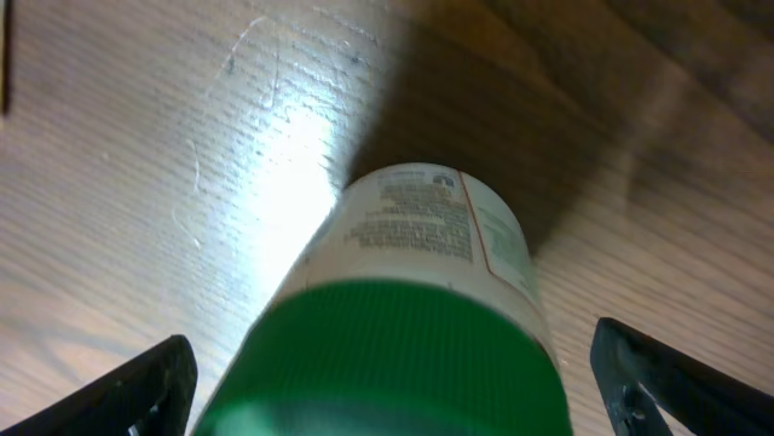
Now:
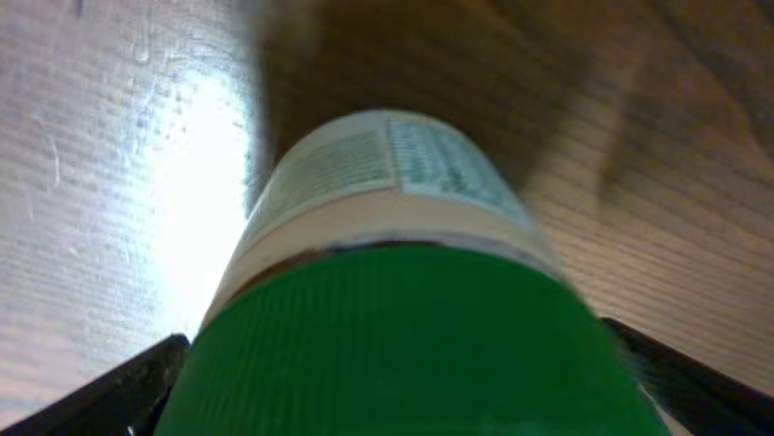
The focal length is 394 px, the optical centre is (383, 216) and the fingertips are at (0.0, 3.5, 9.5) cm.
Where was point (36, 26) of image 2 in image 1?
[201, 80]
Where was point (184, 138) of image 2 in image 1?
[287, 165]
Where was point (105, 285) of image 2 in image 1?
[215, 273]
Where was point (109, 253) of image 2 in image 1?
[222, 248]
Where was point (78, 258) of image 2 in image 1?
[199, 249]
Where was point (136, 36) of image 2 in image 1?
[265, 89]
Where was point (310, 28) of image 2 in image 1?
[395, 90]
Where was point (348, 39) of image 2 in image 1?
[425, 101]
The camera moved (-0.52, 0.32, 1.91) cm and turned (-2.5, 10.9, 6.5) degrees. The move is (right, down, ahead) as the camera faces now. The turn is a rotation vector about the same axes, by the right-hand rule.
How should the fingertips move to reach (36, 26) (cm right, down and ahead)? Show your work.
Match in image 1: (201, 80)
Lens distortion: small
Corrected for the turn = (201, 80) rotated by (2.5, -10.9, -6.5) degrees = (78, 72)
Disparity in y = 72 − 26 = 46 px
Pixels from centre = 72 − 216 = -144 px
Depth = (focal length × move down − pixels from centre × move ahead) ÷ disparity = (394 × 0.32 − (-144) × 1.91) ÷ 46 = (126.08 − (-275.04)) ÷ 46 = 401.12 ÷ 46 = 8.7 cm
Right of the camera ≈ -7.8 cm
Down from the camera ≈ -4.3 cm
Offset = (right, down, depth) − fingertips = (-7.8, -4.3, 8.7) − (0.0, 3.5, 9.5) = (-7.8, -7.8, -0.8) cm
Is that point where the fingertips would close? no
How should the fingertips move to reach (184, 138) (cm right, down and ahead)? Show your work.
Match in image 1: (287, 165)
Lens distortion: small
Corrected for the turn = (287, 165) rotated by (2.5, -10.9, -6.5) degrees = (195, 160)
Disparity in y = 160 − 138 = 22 px
Pixels from centre = 160 − 216 = -56 px
Depth = (focal length × move down − pixels from centre × move ahead) ÷ disparity = (394 × 0.32 − (-56) × 1.91) ÷ 22 = (126.08 − (-106.96)) ÷ 22 = 233.04 ÷ 22 = 10.6 cm
Right of the camera = (x − centre x) × depth ÷ focal length = (184 − 383) × 10.6 ÷ 394 = -5.4 cm
Down from the camera = (y − centre y) × depth ÷ focal length = (138 − 216) × 10.6 ÷ 394 = -2.1 cm
Offset = (right, down, depth) − fingertips = (-5.4, -2.1, 10.6) − (0.0, 3.5, 9.5) = (-5.4, -5.6, 1.1) cm
Is that point where the fingertips would close? no
